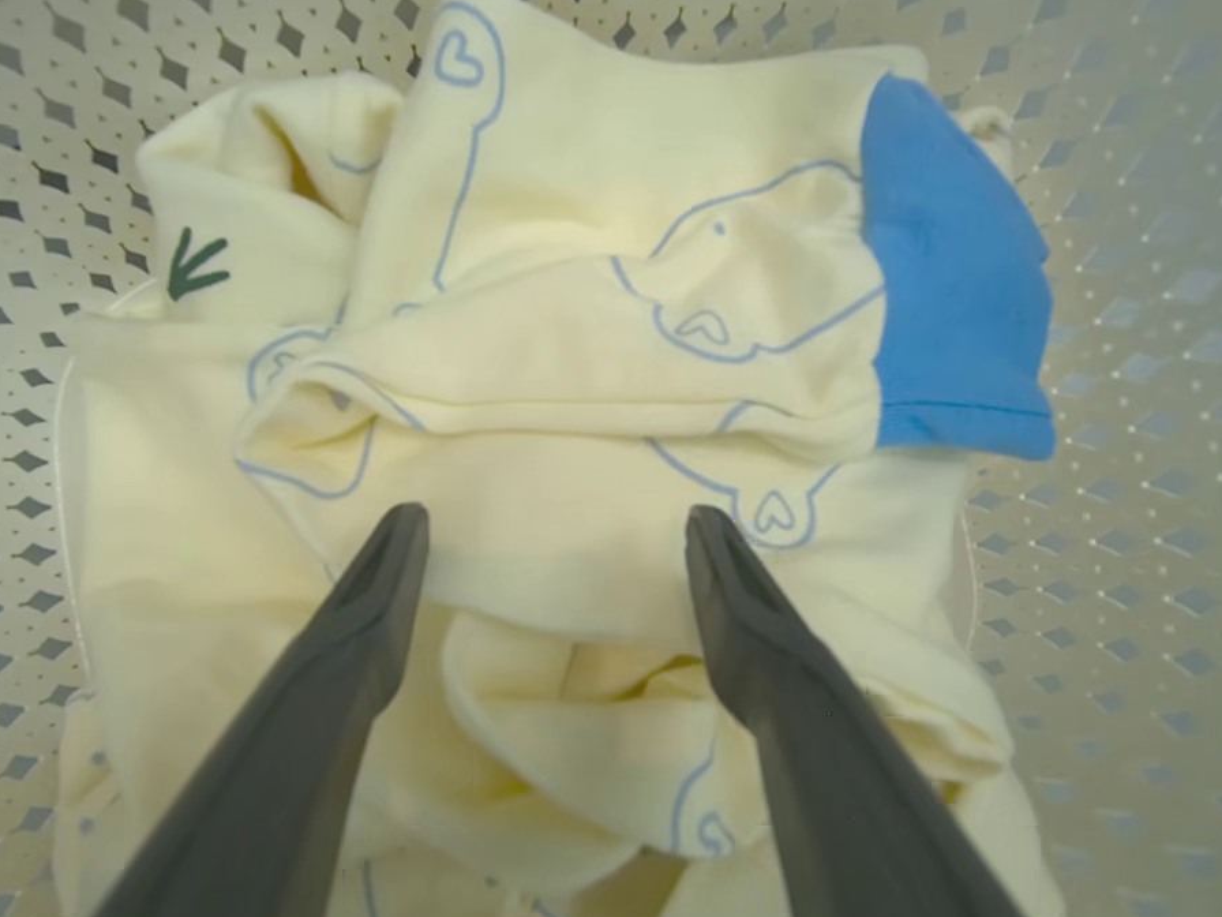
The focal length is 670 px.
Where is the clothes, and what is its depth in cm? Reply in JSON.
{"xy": [562, 363], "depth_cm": 11.2}
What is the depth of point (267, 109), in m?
0.132
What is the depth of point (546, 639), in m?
0.101
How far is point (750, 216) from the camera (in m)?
0.131
